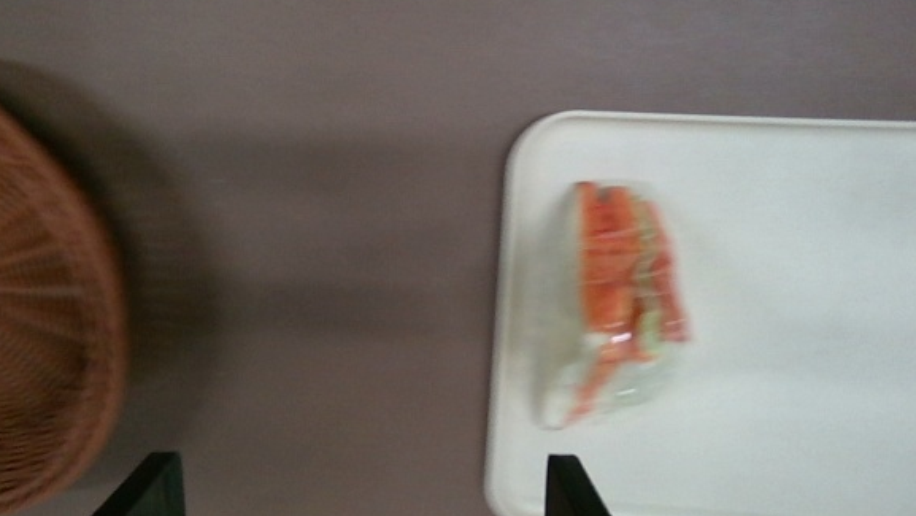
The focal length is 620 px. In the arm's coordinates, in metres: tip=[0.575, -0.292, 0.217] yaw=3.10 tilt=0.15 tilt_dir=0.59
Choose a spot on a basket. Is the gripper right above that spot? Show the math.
Basket: at (15, 302)
Where the gripper would land: (434, 264)
Gap right in the picture ~ -0.268 m
Gap up in the picture ~ -0.028 m
Picture right, in the arm's axes = (cos(yaw), sin(yaw)) = (cos(3.10), sin(3.10)) = (-0.999, 0.042)
Picture up, in the arm's axes = (-sin(yaw), cos(yaw)) = (-0.042, -0.999)
Move = gap right * picture right + gap up * picture up = -0.268 * (-0.999, 0.042) + (-0.028) * (-0.042, -0.999) = (0.269, 0.017) m
New position = tip + move = (0.575, -0.292) + (0.269, 0.017) = (0.844, -0.275) m
Distance to move = sqrt(0.269**2 + 0.017**2) = 0.270 m
Lined up (within 0.02 m)? 0.270 >= 0.02, so no
